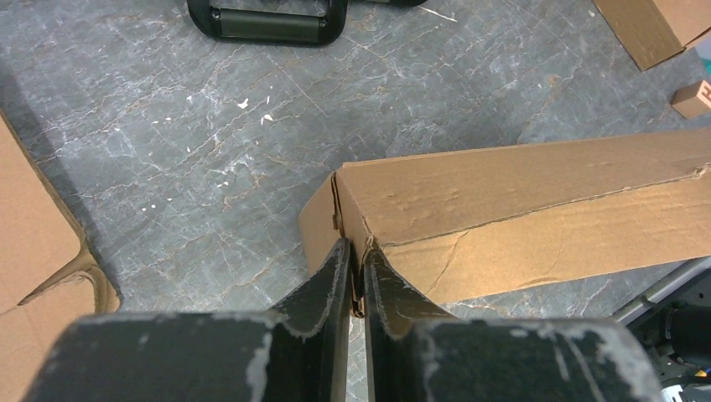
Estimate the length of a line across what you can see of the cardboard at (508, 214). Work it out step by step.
Real size ≈ 7.3 cm
Edge pixels: (501, 148), (516, 289)
Size in pixels = √((516 - 501)² + (289 - 148)²) = 142 px
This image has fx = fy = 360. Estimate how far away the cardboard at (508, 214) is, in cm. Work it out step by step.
Depth = focal length × real size / size in pixels = 360 × 7.3 / 142 = 18.5 cm
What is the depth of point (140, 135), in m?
0.306
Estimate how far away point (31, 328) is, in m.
0.253
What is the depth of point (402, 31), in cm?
38.7
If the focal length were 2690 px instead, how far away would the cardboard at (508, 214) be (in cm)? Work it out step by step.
Depth = focal length × real size / size in pixels = 2690 × 7.3 / 142 = 138.3 cm
